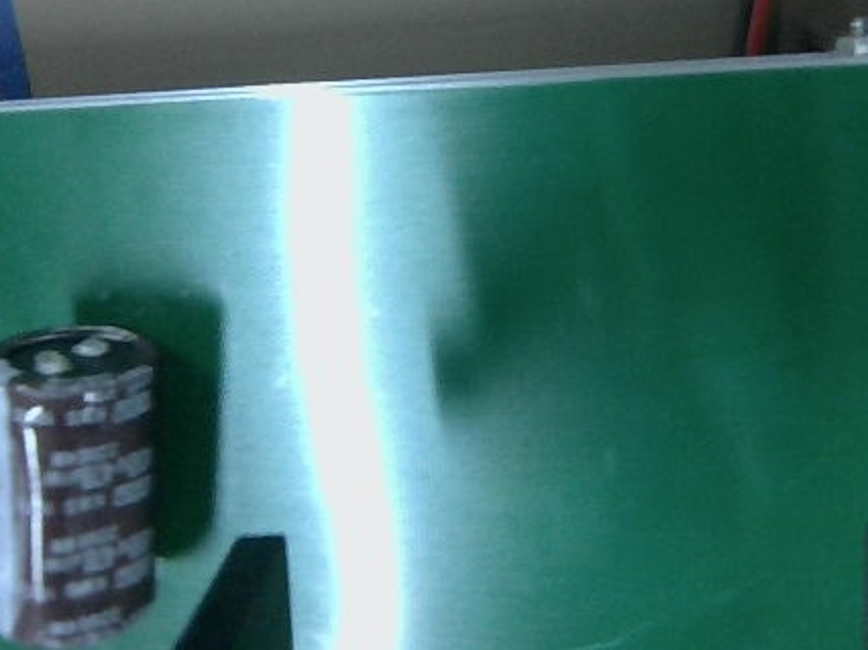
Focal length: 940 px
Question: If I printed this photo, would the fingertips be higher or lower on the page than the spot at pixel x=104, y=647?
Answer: higher

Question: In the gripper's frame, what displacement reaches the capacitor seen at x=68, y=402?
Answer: left by 8.9 centimeters; up by 2.2 centimeters; forward by 1.0 centimeters

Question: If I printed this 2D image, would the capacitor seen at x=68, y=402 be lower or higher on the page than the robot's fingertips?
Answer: higher

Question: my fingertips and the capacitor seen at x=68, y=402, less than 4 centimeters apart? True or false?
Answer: false

